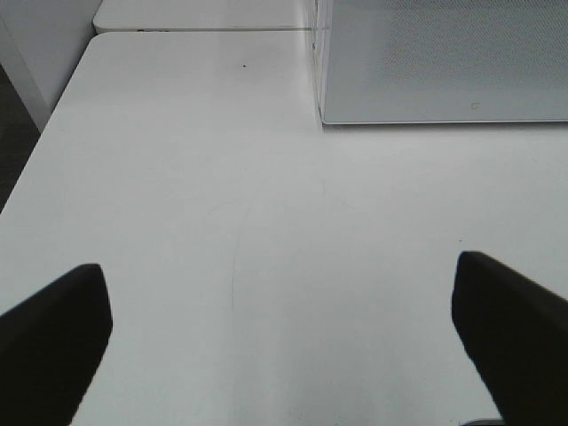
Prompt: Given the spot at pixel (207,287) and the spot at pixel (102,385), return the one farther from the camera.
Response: spot at pixel (207,287)

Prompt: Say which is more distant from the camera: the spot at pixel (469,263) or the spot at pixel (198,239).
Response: spot at pixel (198,239)

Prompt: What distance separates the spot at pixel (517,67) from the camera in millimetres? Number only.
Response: 480

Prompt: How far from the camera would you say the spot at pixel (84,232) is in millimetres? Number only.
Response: 449

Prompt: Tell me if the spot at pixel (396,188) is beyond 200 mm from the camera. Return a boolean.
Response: true

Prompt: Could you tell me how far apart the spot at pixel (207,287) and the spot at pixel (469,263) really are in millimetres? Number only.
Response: 323

